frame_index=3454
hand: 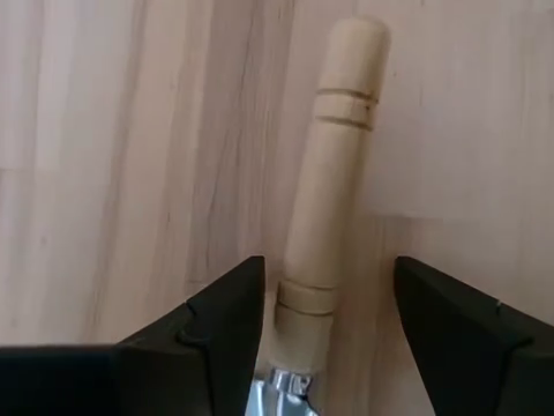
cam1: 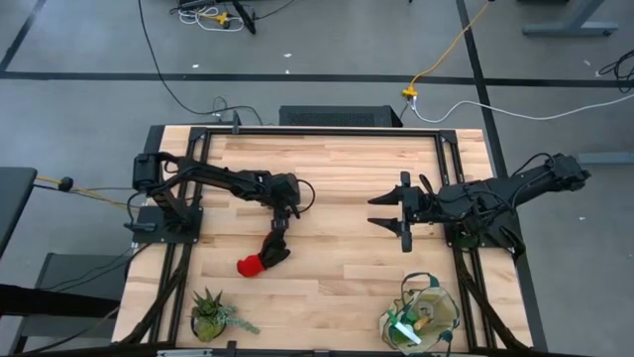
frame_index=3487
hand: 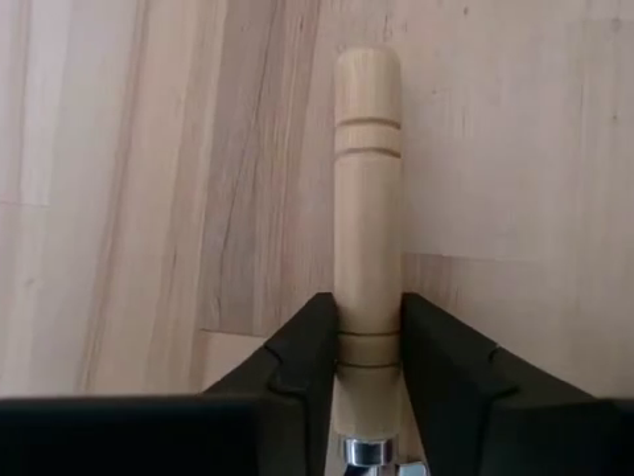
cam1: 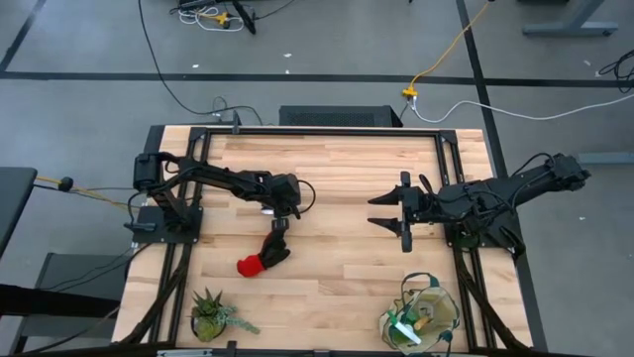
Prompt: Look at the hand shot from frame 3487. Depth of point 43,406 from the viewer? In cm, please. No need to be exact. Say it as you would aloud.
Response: four centimetres

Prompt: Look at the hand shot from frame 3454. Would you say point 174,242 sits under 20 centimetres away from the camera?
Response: yep

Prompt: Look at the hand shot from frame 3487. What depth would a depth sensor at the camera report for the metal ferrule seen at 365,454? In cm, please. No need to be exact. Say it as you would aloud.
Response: ten centimetres

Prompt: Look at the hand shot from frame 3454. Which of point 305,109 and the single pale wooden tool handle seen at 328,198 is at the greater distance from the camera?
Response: point 305,109

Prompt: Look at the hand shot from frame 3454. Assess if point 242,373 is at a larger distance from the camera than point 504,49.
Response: nope

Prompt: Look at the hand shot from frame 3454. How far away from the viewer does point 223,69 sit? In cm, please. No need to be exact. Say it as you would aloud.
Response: twelve centimetres

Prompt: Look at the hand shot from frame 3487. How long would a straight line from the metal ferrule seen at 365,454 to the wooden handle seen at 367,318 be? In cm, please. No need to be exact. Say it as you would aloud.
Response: three centimetres

